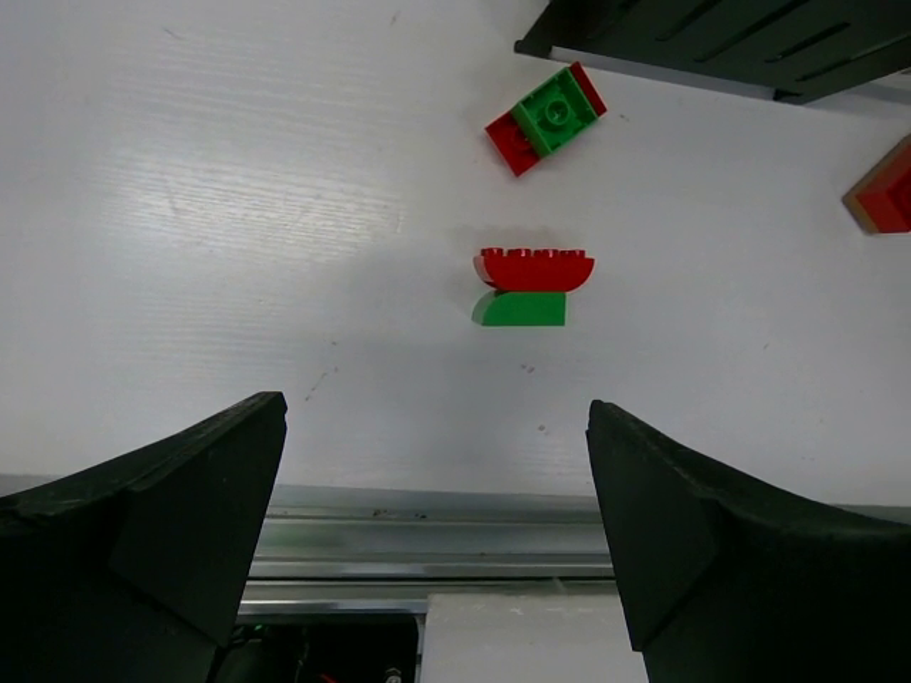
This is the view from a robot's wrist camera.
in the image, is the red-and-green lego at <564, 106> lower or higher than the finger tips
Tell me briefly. In the image, the red-and-green lego at <564, 106> appears higher than the finger tips.
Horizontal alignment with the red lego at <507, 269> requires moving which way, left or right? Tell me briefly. It's right for the red lego at <507, 269>.
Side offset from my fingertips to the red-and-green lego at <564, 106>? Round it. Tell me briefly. About 6 centimetres to the right, I think.
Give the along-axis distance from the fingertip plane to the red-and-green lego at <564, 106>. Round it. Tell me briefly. Around 20 centimetres to go.
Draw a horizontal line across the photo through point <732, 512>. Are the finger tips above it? Yes.
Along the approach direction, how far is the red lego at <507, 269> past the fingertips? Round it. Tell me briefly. 14 centimetres ahead.
